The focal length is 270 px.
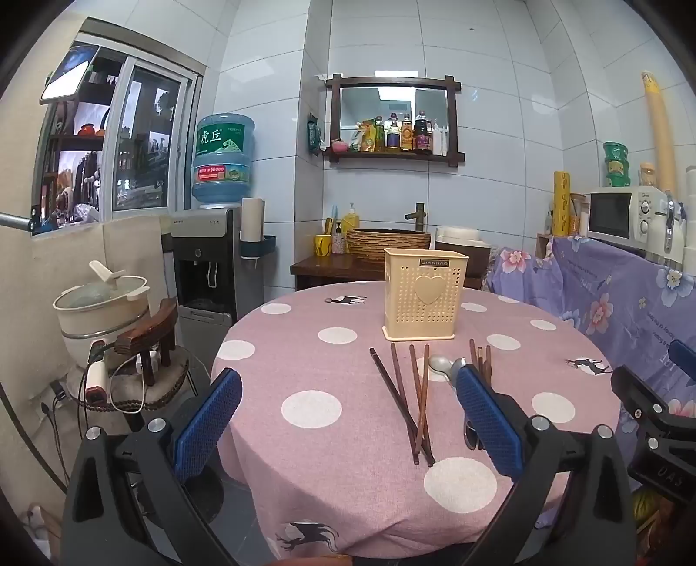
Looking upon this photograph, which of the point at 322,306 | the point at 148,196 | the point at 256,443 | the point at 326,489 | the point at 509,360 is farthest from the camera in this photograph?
the point at 148,196

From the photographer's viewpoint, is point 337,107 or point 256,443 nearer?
point 256,443

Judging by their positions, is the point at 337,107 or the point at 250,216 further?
the point at 337,107

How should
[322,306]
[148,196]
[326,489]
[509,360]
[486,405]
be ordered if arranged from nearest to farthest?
[486,405], [326,489], [509,360], [322,306], [148,196]

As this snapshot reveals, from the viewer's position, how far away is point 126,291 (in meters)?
0.52

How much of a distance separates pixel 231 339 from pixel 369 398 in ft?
0.92

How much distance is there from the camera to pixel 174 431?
61mm

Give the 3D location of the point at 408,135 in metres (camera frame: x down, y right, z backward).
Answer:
(-0.819, 0.312, -1.204)

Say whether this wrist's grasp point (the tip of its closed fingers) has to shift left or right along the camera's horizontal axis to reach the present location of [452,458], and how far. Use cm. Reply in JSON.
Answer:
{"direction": "right", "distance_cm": 10.2}

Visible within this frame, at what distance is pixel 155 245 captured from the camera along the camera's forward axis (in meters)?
0.88

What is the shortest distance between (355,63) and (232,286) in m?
1.47

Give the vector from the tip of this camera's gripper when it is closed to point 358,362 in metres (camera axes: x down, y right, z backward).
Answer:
(0.072, 0.015, -0.266)

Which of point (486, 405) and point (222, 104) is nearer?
point (486, 405)

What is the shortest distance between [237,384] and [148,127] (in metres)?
1.35

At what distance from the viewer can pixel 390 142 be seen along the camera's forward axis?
1.23 metres

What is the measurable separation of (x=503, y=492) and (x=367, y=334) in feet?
1.20

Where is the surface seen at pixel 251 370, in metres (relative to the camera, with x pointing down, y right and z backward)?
(0.115, -0.142, -0.360)

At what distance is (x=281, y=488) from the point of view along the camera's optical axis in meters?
0.19

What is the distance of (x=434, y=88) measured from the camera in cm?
114.7

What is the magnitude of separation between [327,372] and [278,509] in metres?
0.21

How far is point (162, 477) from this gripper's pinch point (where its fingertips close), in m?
0.10

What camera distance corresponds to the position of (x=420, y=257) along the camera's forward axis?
0.42 meters

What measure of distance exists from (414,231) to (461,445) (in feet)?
3.92

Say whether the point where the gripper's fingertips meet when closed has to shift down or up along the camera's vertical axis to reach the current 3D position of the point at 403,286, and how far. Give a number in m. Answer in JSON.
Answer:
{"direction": "up", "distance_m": 0.044}

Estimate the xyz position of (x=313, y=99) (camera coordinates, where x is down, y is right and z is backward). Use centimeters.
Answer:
(-99.8, -18.4, -111.5)

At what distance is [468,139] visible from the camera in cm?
121.1

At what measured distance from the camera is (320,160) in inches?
53.16
